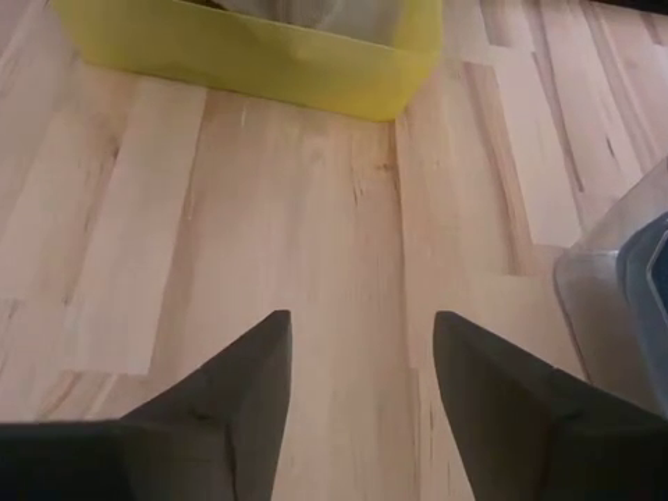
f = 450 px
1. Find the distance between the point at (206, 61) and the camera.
approximately 308 mm
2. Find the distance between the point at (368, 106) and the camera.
approximately 329 mm
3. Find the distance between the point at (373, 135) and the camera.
approximately 330 mm
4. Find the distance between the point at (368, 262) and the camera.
approximately 280 mm
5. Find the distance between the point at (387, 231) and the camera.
approximately 293 mm
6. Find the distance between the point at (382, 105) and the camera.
approximately 328 mm
